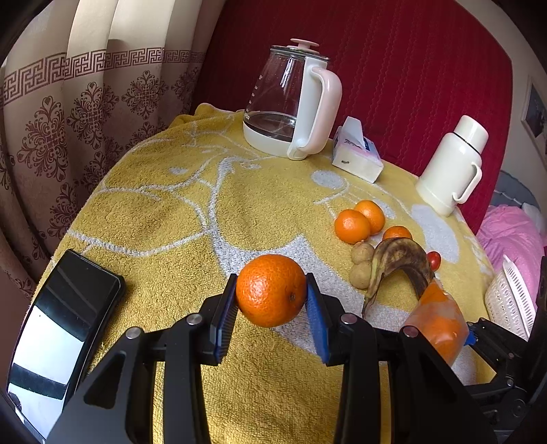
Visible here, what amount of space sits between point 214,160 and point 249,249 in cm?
14.5

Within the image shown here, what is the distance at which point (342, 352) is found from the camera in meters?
0.063

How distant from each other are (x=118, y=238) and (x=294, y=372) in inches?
7.23

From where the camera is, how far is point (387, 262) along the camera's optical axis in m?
0.158

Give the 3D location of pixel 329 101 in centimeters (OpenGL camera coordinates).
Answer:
(7.5, 16.1, -23.1)

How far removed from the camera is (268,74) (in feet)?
0.901

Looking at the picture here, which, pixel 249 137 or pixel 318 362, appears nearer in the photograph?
pixel 318 362

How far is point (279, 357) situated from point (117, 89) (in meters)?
0.672

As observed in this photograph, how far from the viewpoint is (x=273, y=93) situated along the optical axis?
0.956 ft

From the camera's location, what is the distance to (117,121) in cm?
42.4

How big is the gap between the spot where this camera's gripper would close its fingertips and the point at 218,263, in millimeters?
59

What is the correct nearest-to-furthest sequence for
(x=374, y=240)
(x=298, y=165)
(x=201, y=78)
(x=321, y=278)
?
(x=321, y=278)
(x=374, y=240)
(x=298, y=165)
(x=201, y=78)

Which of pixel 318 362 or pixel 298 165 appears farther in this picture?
pixel 298 165

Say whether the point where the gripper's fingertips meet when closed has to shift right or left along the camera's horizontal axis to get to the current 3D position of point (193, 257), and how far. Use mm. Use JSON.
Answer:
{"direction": "left", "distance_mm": 64}

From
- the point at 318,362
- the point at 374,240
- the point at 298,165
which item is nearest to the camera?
the point at 318,362

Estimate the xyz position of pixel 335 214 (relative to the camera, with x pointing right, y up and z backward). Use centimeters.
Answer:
(8.0, 1.4, -25.5)

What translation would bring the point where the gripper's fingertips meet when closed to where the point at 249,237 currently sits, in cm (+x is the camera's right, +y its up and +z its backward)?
(-2.1, 2.3, -6.8)

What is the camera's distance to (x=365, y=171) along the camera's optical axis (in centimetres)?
35.6

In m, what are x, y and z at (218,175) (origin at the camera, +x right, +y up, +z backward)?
(-0.063, 0.060, -0.242)

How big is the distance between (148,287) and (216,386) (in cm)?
8.7

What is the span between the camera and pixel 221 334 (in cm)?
7.1

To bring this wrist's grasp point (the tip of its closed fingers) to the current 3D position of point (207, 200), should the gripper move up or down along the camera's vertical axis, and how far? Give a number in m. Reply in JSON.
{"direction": "up", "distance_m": 0.061}

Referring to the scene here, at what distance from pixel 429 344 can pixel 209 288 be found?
14.7 centimetres

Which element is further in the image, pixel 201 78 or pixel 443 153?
pixel 201 78

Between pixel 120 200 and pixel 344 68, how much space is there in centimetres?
92.4

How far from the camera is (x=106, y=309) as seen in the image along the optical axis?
0.337 ft

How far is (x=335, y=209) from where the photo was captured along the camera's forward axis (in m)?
0.262
